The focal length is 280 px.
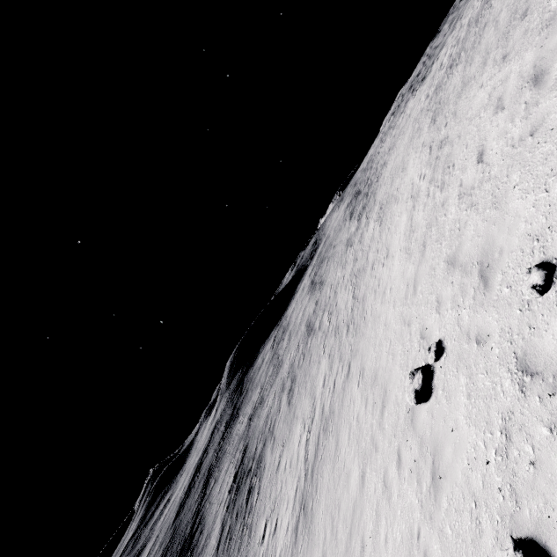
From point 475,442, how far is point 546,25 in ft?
29.7

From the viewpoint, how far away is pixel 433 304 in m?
7.99

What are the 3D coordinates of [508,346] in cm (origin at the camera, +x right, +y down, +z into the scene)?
(378, 111, 460)

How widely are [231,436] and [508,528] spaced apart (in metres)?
60.4

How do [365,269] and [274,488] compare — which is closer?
[365,269]

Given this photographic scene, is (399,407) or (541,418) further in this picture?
(399,407)

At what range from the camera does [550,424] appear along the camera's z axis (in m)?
3.50

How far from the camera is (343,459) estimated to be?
12.6m

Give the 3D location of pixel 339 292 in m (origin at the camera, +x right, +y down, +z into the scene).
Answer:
(6.01, 1.36, 27.49)

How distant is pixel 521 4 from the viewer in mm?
8349

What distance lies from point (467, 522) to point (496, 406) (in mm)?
1908

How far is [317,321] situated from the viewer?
33.0 metres

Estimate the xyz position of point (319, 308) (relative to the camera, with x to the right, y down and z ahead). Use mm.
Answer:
(5199, 3670, 34736)

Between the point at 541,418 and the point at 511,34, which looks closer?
the point at 541,418

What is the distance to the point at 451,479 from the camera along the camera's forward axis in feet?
17.0

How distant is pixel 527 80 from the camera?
638cm

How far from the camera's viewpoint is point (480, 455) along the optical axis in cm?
459

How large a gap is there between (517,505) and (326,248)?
5534cm

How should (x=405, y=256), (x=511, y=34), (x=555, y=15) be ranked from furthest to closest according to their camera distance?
(x=405, y=256), (x=511, y=34), (x=555, y=15)

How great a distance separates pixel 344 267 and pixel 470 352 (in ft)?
81.9

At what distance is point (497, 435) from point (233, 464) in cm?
4873

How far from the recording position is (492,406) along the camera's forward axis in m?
4.61

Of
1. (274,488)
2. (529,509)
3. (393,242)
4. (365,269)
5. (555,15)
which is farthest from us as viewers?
(274,488)
